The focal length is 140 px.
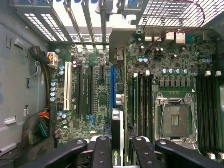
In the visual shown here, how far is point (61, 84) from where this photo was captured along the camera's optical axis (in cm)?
25.2

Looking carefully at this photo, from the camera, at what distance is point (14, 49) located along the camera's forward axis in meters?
0.166

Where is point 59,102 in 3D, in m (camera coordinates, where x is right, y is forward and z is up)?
(-0.096, 0.250, -0.030)

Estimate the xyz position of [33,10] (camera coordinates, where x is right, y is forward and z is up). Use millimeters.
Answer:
(-93, 160, 88)

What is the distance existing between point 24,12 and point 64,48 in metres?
0.099

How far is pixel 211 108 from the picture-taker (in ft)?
0.853

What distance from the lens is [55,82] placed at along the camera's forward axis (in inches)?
9.79

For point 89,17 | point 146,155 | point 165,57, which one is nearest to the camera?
point 146,155

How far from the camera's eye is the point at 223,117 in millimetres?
256

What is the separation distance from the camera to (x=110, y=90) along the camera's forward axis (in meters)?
0.256

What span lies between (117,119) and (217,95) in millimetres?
243

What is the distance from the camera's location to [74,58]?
0.258 meters

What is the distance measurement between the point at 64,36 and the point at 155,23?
0.502 ft

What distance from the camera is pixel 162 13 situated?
0.198 metres

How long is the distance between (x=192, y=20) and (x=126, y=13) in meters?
0.121

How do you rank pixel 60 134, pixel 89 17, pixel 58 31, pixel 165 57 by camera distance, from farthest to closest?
pixel 165 57 > pixel 60 134 > pixel 58 31 > pixel 89 17

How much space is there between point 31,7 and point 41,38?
80mm

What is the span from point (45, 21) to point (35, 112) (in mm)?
135

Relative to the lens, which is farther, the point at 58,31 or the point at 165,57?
the point at 165,57

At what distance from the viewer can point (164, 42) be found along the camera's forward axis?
25.3 centimetres

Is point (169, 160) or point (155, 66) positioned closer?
point (169, 160)

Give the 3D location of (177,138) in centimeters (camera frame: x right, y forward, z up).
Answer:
(12.0, 25.0, -9.7)

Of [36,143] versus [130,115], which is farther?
[130,115]
